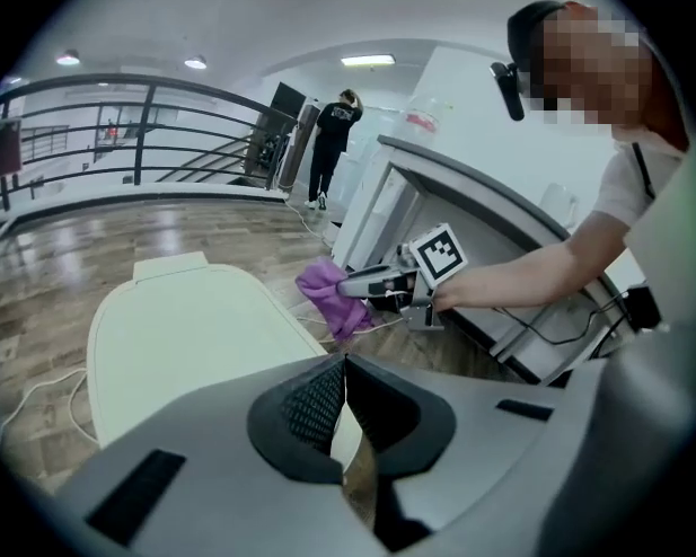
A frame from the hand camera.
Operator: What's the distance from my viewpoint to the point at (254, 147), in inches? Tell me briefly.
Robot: The range from the camera to the point at (254, 147) is 92.9 in.
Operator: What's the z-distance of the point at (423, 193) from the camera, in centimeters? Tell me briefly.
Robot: From the viewpoint of this photo, the point at (423, 193) is 108.0 cm away.
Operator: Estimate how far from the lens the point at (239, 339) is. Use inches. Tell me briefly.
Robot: The distance from the camera to the point at (239, 339) is 5.3 in.
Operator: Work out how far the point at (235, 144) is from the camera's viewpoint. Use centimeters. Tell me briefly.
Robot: The point at (235, 144) lies at roughly 216.4 cm from the camera.
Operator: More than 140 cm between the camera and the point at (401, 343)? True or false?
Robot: False
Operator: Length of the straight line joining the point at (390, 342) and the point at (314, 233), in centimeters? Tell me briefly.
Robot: As the crow flies, the point at (390, 342) to the point at (314, 233) is 115.9 cm.
